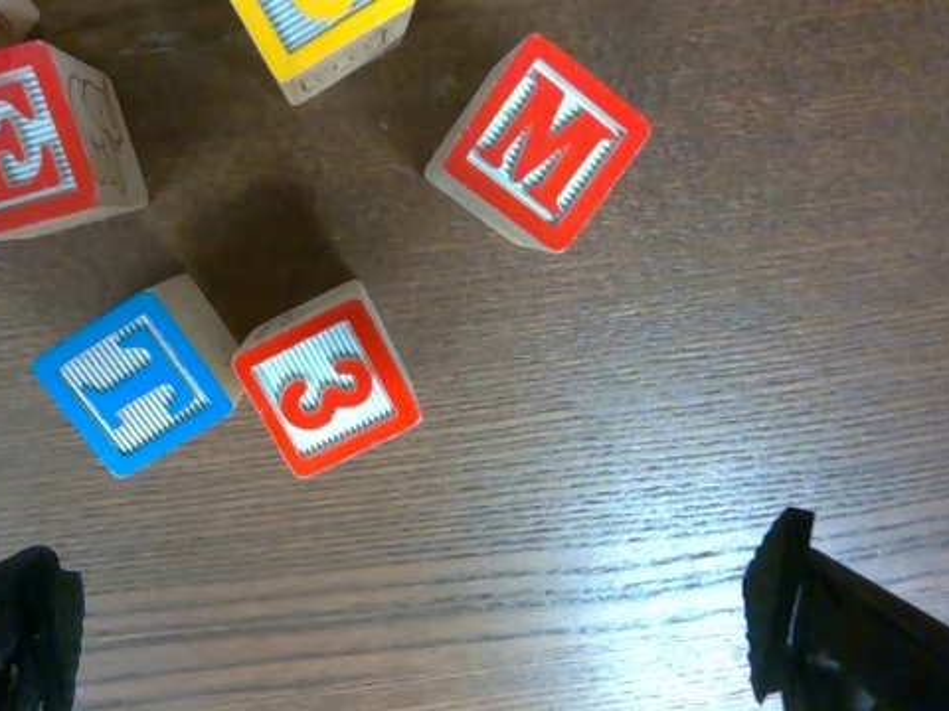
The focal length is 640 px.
the blue-faced cube at pixel (x=135, y=380) how wide
[centimeters] Number only.
3.7
How far from the camera would you say the blue-faced cube at pixel (x=135, y=380) is (centimeters)? Number only.
12.9
Tell me how far into the scene the yellow cube at pixel (x=319, y=30) sits, measured from the camera. [centimeters] Number only.
11.6
